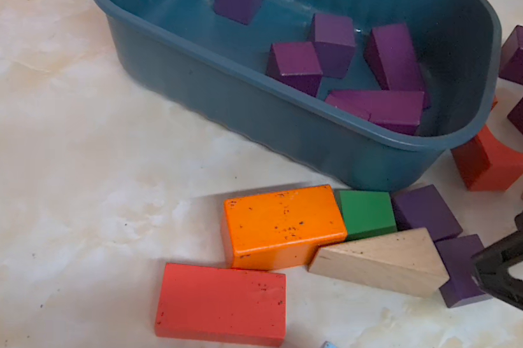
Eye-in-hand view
<question>If this photo were mirrored left to right, would the tan wedge end up on the left half?</question>
<answer>yes</answer>
<question>Viewing this photo the right way up, on which side of the orange block located at column 283, row 224 does the tan wedge appear: left or right?</question>
<answer>right</answer>
<question>If you reflected this image in a mirror held along its bottom edge, would the reflection show the green block located at column 366, row 212 to the right or left of the red block located at column 219, row 304?</question>
<answer>right</answer>
<question>If the arm must approach the green block located at column 366, row 212 from the side without crossing over the orange block located at column 283, row 224 in the image, should it come from the right or left?</question>
<answer>right</answer>
